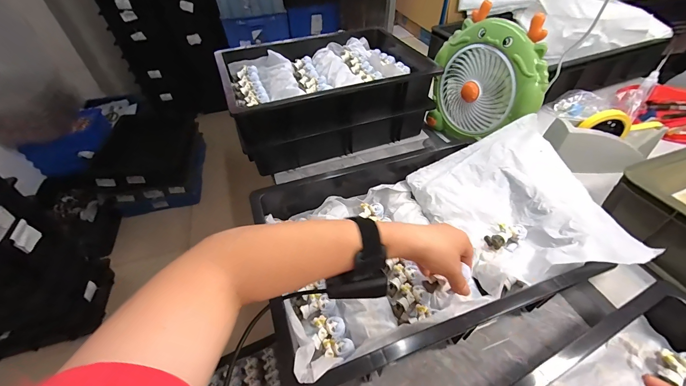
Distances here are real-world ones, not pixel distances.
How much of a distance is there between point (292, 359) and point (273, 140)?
1.287 feet

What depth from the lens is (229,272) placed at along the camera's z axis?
23.2 cm

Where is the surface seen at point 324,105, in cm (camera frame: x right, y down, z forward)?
(-3.5, -16.3, 53.8)

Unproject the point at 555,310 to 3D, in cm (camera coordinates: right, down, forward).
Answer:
(31.9, 17.7, 43.6)

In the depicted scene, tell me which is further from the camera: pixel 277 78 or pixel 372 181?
pixel 277 78

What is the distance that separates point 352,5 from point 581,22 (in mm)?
1377

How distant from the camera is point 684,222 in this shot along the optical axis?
0.416 m

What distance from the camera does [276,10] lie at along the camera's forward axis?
1.887m

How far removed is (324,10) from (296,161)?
184.3cm

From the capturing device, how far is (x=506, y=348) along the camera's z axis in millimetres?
408

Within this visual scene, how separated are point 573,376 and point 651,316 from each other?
0.495ft

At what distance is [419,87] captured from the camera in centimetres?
62.1

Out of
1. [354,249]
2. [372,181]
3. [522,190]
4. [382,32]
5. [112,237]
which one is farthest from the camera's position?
[112,237]

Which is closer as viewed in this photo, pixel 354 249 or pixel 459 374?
pixel 354 249

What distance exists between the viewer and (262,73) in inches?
28.50

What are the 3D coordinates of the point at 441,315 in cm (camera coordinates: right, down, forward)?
(11.7, 14.5, 34.3)

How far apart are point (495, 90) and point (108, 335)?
76.7 centimetres

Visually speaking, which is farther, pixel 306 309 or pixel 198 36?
pixel 198 36

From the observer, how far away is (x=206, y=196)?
7.110 feet

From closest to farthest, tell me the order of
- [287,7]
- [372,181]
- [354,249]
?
[354,249]
[372,181]
[287,7]

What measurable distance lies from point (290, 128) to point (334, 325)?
355 mm

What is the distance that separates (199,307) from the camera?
0.215 m

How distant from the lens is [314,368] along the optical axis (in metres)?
0.299
